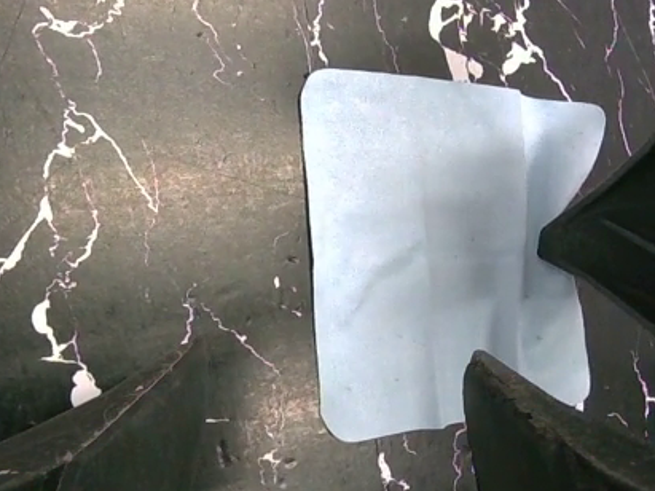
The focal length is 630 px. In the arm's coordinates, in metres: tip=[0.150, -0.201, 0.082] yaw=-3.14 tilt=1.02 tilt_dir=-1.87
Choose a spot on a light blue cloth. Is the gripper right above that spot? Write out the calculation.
Light blue cloth: pixel (439, 177)
Spot straight below the gripper: (246, 355)
Offset right in the picture ≈ 0.076 m
Offset up in the picture ≈ 0.069 m
Picture right, in the arm's axes = (cos(yaw), sin(yaw)) = (cos(-3.14), sin(-3.14)) = (-1.000, -0.002)
Picture up, in the arm's axes = (-sin(yaw), cos(yaw)) = (0.002, -1.000)
Move = offset right × picture right + offset up × picture up = 0.076 × (-1.000, -0.002) + 0.069 × (0.002, -1.000) = (-0.076, -0.069) m
Goal = tip + move = (0.150, -0.201) + (-0.076, -0.069) = (0.074, -0.270) m
Distance to move = √((-0.076)² + (-0.069)²) = 0.103 m
Lined up (within 0.02 m)? 0.103 ≥ 0.02, so no
